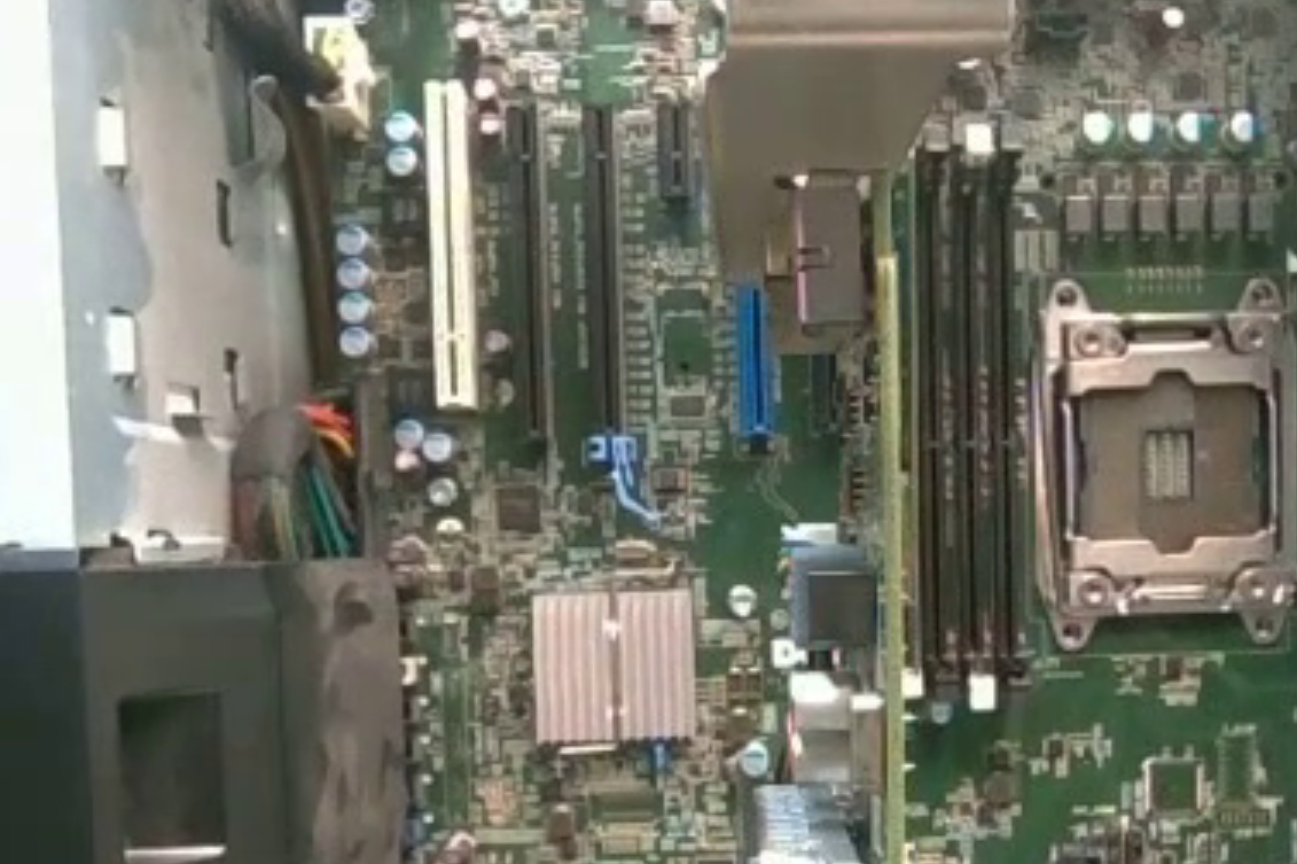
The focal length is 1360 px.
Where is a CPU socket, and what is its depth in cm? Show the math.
Position in the image: (1161, 414)
Edge pixels: (1163, 315), (1170, 615)
Apparent size = sqrt((1170 - 1163)**2 + (615 - 315)**2) = 300 px
Real size ~ 8.4 cm
Depth = focal length * real size / apparent size = 1360 * 8.4 / 300 = 38.1 cm
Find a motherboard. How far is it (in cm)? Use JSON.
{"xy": [1185, 259], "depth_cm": 38.0}
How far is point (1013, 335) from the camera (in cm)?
37.8
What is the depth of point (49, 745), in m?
0.232
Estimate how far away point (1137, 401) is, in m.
0.379
